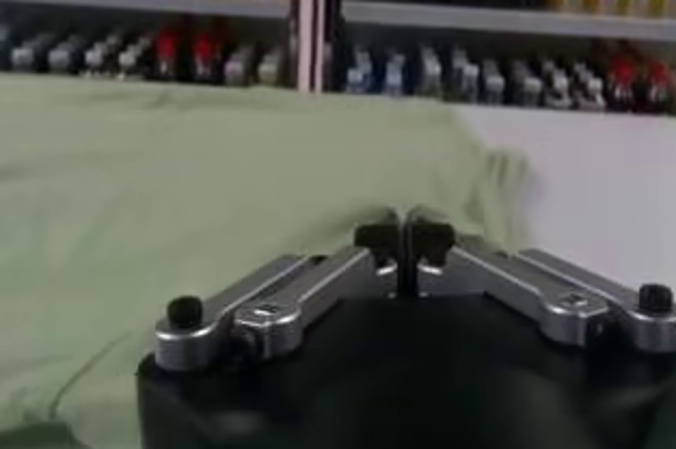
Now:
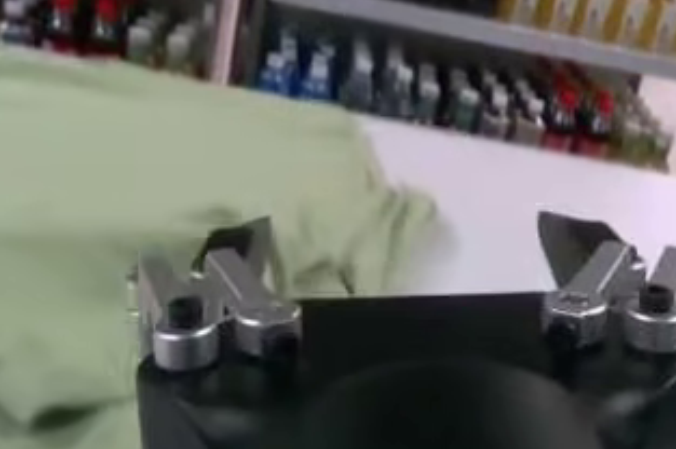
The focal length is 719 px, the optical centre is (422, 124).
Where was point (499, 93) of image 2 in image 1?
[560, 78]
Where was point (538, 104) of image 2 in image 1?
[597, 83]
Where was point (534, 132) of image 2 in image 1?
[597, 109]
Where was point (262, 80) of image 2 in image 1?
[345, 94]
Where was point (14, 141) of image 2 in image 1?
[217, 149]
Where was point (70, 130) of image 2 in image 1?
[251, 138]
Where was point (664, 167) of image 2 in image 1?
out of view
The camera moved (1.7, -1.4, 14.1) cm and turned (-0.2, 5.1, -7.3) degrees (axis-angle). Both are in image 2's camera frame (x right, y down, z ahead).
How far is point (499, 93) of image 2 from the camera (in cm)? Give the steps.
Match in image 1: (560, 78)
Lens distortion: small
Corrected for the turn = (560, 78) rotated by (0.2, -5.1, 7.3) degrees = (500, 90)
Parallax in y = 90 - 93 = -3 px, too small to triangulate
Estimated depth ≈ 144.1 cm
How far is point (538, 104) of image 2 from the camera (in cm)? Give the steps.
Match in image 1: (597, 83)
Lens distortion: small
Corrected for the turn = (597, 83) rotated by (0.2, -5.1, 7.3) degrees = (535, 99)
Parallax in y = 99 - 104 = -5 px, too small to triangulate
Estimated depth ≈ 143.5 cm
